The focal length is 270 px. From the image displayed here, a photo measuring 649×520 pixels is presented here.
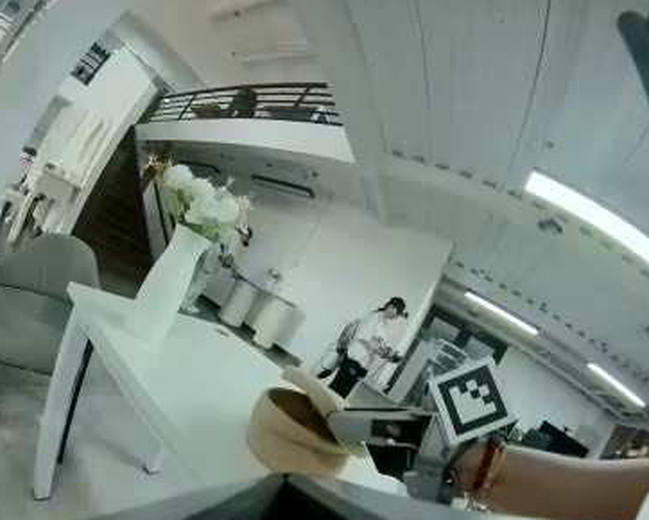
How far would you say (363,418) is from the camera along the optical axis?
9.72 inches

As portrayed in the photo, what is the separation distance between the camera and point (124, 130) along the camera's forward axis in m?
2.363

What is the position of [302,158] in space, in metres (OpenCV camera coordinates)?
(-0.261, -1.300, 3.527)

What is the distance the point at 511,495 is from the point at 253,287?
3.972 meters

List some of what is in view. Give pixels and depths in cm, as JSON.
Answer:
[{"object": "round box", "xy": [282, 436], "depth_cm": 27.1}]

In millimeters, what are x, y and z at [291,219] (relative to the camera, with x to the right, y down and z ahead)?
(-528, -666, 4500)

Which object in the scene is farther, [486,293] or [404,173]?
[486,293]

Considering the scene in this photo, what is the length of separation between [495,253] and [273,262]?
3144 millimetres

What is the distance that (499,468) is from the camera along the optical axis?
0.609 ft

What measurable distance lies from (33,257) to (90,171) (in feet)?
6.732

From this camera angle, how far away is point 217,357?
0.599 m

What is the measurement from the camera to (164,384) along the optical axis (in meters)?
0.326

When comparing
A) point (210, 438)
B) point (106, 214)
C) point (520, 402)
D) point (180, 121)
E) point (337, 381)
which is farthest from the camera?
point (180, 121)

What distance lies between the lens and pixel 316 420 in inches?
12.35

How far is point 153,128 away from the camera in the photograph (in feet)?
16.867

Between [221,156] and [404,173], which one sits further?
[221,156]

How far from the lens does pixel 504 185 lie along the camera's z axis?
2405 millimetres

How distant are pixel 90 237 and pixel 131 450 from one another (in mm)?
3118
